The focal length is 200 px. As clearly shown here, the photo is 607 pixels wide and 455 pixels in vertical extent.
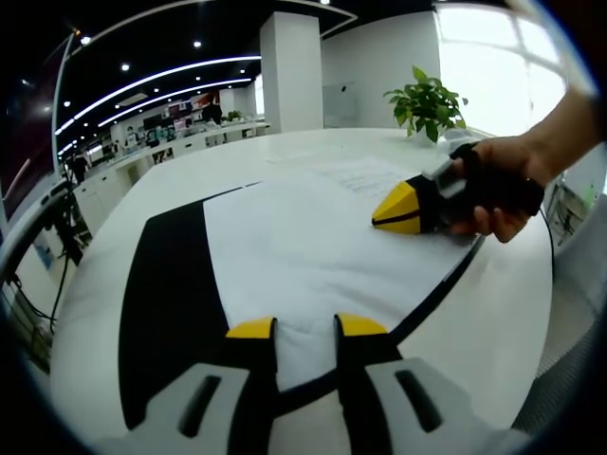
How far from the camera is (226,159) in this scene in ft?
1.807

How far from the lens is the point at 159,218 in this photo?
26.3cm

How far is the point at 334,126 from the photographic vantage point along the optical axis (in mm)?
3344

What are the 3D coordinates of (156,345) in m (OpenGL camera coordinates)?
(-0.112, -0.088, -0.098)

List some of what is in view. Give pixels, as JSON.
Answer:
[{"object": "window", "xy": [484, 39]}]

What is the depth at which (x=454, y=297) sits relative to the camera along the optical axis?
12.3cm

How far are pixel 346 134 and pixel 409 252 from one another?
0.886 meters

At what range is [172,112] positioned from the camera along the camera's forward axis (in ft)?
10.964

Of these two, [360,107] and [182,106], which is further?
[182,106]

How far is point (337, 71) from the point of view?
277.1cm

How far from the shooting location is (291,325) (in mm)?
119

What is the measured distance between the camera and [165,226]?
0.241 meters

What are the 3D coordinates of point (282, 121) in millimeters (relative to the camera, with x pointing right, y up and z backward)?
(-330, 1490, -2521)

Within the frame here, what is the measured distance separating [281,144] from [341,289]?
65.0cm

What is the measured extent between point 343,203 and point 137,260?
27.3cm

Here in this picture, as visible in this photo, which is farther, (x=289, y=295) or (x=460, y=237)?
(x=460, y=237)

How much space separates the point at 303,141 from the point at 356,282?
66.2 centimetres

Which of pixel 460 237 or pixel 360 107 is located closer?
pixel 460 237
